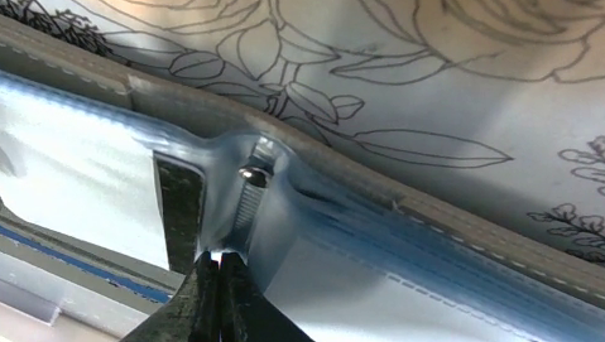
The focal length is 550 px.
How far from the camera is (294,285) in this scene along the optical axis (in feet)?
0.321

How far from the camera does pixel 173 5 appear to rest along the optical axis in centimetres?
6.9

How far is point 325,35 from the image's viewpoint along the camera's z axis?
66 mm

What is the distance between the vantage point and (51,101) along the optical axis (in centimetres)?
8.1

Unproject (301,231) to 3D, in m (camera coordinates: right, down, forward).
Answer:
(0.000, 0.009, 0.082)

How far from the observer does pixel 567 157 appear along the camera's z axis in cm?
7.1

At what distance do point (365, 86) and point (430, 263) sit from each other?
0.092 ft

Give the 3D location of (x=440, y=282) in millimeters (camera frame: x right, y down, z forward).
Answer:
(19, 16, 81)

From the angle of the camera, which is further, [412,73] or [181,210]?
[181,210]

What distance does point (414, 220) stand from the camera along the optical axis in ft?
0.268

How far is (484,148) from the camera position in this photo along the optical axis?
0.075 m

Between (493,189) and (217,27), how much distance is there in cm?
4.5

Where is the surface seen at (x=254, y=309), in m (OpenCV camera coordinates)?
(-0.009, 0.025, 0.098)

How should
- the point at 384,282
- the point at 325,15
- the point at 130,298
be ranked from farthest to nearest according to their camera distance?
the point at 130,298 → the point at 384,282 → the point at 325,15

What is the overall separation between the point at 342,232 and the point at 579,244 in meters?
0.036

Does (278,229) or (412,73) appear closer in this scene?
(412,73)

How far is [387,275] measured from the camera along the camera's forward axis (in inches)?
3.20

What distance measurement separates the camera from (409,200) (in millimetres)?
81

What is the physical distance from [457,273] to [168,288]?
0.168m

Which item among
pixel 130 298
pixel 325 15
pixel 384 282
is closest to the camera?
pixel 325 15
